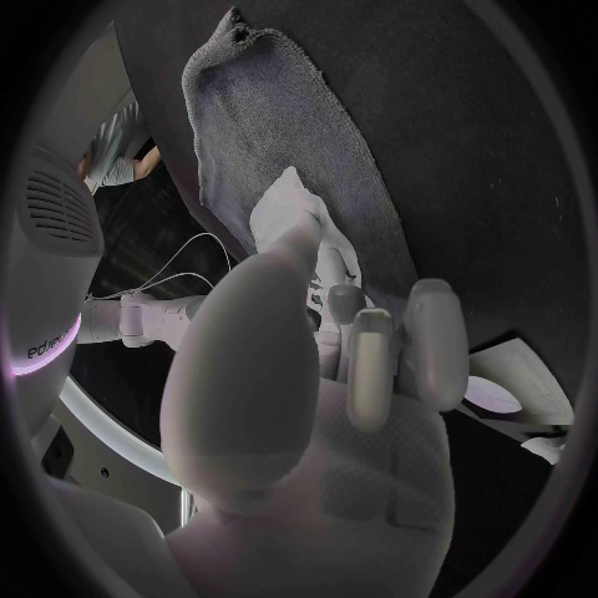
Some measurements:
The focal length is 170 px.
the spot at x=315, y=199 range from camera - 0.108 m.
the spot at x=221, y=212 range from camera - 0.254 m.
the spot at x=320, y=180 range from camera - 0.095 m.
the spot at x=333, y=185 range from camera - 0.092 m.
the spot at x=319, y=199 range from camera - 0.107 m.
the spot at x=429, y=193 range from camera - 0.059 m.
